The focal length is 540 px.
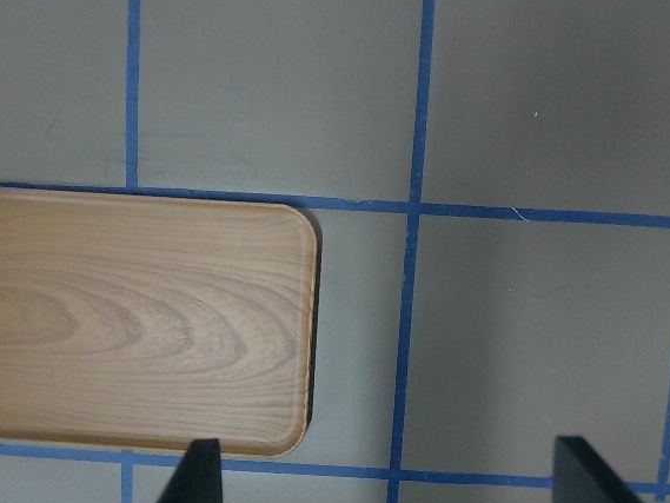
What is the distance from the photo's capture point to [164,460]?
1.633 feet

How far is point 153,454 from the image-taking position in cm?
49.6

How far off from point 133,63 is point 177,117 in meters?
0.057

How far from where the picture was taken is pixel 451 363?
0.482 meters

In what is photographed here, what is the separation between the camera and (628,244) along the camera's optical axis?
0.466 metres

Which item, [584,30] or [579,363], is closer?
[584,30]

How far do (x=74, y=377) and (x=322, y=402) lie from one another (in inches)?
8.76

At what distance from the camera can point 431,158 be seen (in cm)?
46.3

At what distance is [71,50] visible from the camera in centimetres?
46.2

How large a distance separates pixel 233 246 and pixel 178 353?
0.109 m

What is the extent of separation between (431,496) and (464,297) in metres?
0.186

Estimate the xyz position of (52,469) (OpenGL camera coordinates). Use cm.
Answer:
(-25.9, -20.0, -50.1)

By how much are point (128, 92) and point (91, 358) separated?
0.773ft

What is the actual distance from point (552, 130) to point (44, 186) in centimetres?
43.9

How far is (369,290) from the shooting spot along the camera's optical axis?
1.564 feet

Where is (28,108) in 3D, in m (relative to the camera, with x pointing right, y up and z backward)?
(-0.261, 0.122, -0.468)

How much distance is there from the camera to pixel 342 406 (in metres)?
0.488

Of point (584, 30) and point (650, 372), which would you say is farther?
point (650, 372)

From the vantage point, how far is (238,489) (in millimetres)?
499

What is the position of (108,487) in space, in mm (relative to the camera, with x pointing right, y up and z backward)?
(-207, -216, -502)
